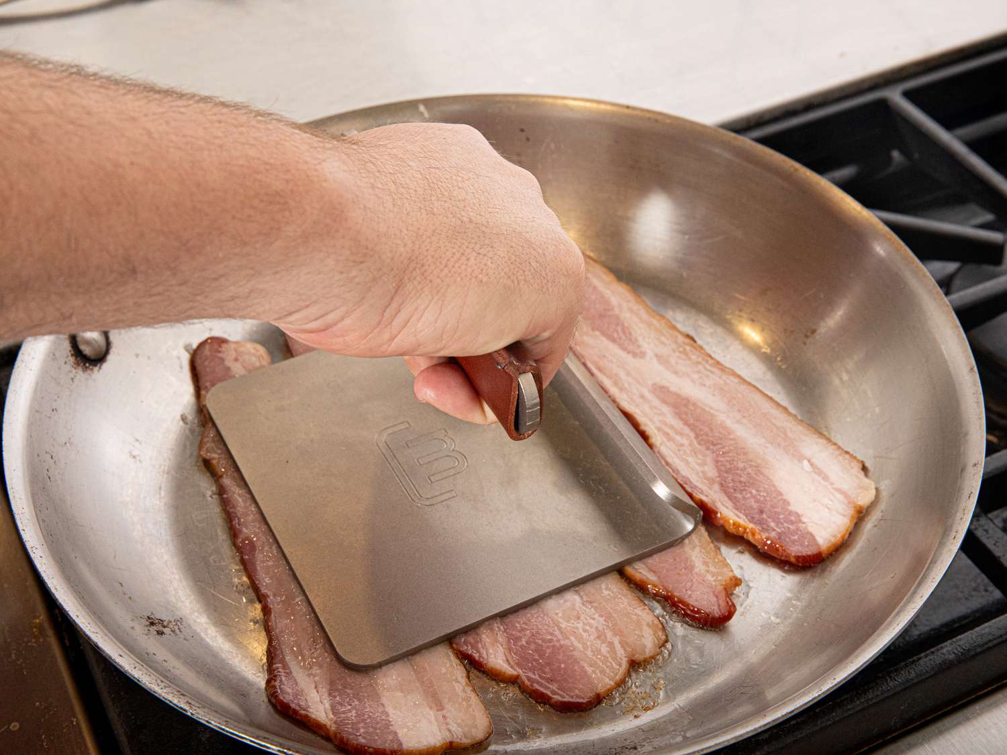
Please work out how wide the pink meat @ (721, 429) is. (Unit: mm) approx. 48 mm
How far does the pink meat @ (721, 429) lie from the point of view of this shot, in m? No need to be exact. approx. 0.55 m
